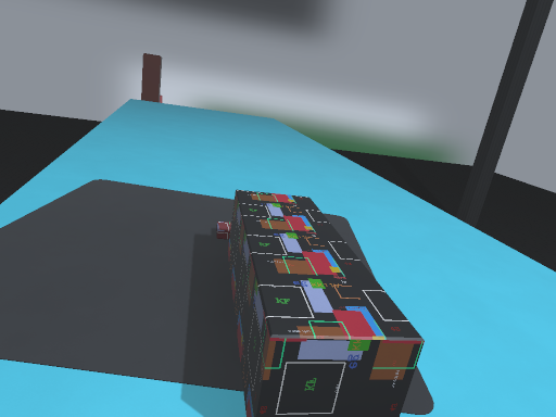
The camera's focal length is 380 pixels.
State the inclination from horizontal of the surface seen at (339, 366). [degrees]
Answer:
90
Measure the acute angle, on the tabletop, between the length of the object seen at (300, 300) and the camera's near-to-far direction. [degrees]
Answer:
13
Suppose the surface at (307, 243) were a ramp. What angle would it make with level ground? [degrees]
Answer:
0
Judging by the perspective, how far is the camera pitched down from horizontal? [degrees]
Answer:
18
